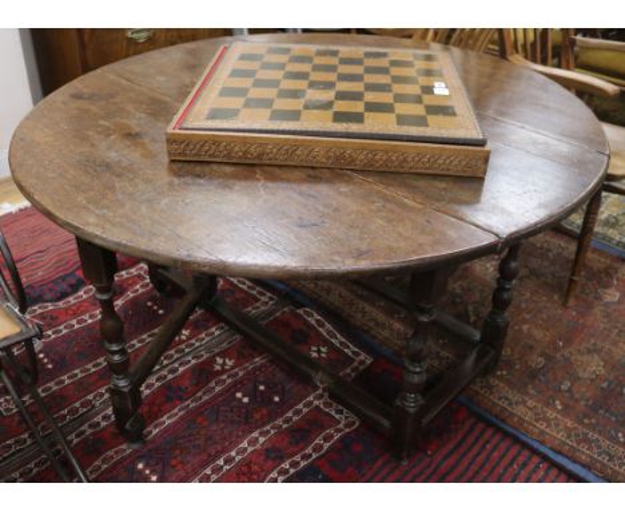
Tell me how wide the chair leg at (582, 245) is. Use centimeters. 3
